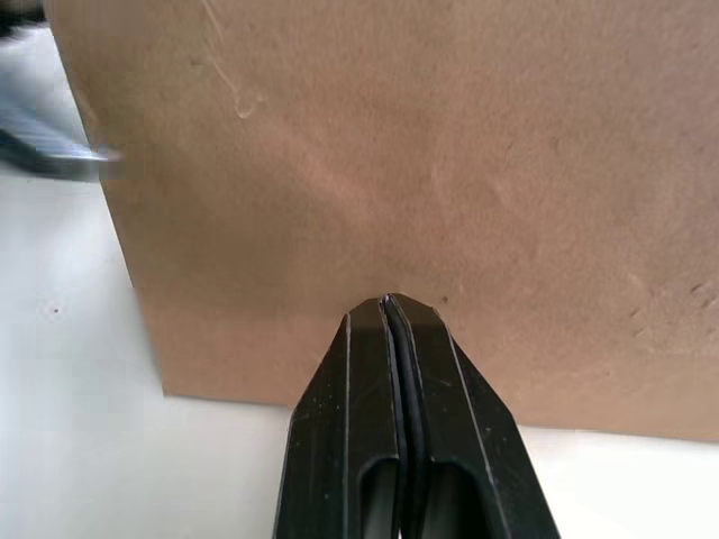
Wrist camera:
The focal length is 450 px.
farther one between pixel column 47, row 307 and pixel column 289, row 206 = pixel column 47, row 307
pixel column 447, row 217 to pixel column 47, row 307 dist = 15 centimeters
pixel column 586, row 157 observed depth = 8 centimeters
viewer distance to pixel column 695, row 267 = 9 centimeters
pixel column 695, row 267 / pixel column 217, row 195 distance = 10 centimeters
depth at pixel column 366, row 213 = 9 centimeters
Distance (pixel column 289, row 206, pixel column 586, row 157) = 5 centimeters
distance camera to pixel column 447, row 217 = 9 centimeters
